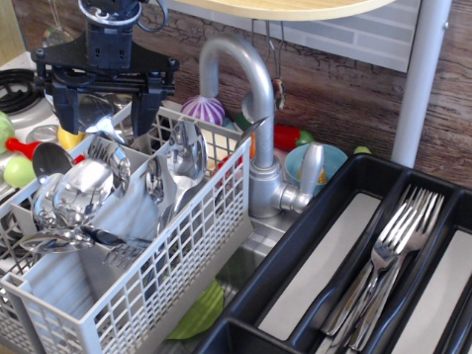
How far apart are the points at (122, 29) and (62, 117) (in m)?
0.09
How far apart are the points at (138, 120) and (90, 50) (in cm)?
7.9
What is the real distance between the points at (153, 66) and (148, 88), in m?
0.02
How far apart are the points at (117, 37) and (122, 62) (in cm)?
2.2
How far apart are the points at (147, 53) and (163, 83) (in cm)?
2.4
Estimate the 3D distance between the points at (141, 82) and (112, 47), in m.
0.04
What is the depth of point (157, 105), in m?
0.46
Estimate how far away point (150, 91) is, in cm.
44.5
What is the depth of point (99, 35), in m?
0.40
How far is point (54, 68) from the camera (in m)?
0.43
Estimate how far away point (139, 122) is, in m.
0.47
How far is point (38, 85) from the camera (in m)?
0.43
